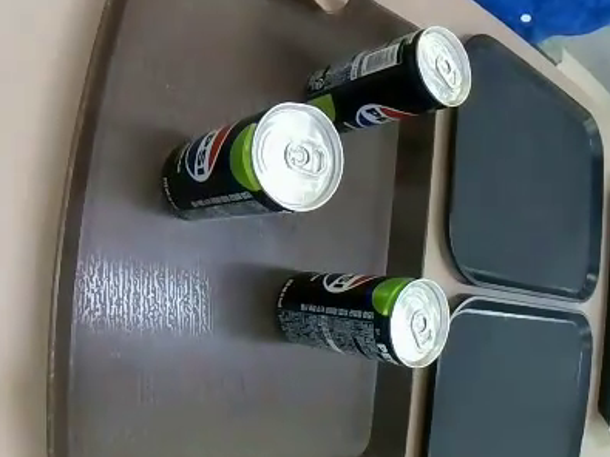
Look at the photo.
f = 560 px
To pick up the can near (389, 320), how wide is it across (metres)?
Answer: 0.047m
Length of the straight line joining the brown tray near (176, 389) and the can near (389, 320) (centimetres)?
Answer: 14.6cm
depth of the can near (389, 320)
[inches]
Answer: 11.9in
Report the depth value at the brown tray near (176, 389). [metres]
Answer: 0.338m
